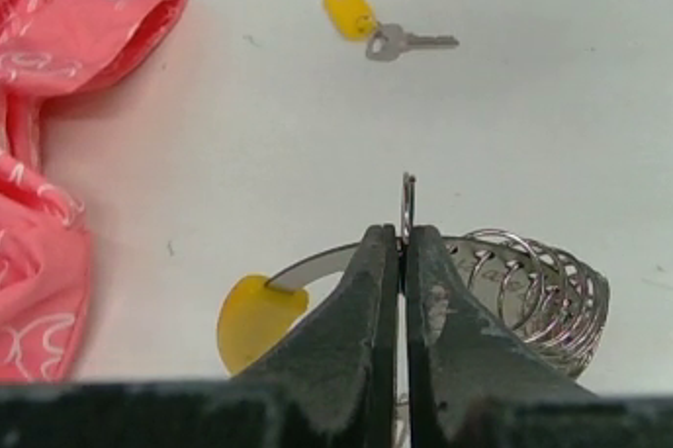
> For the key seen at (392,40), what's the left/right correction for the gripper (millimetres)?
left: 9 mm
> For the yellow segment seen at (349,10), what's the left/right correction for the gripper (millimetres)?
left: 34 mm
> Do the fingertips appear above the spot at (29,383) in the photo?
yes
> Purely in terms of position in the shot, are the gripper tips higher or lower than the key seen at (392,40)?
lower
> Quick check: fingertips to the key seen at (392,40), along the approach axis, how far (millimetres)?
approx. 242 mm
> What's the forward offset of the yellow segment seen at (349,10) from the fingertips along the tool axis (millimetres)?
approx. 268 mm
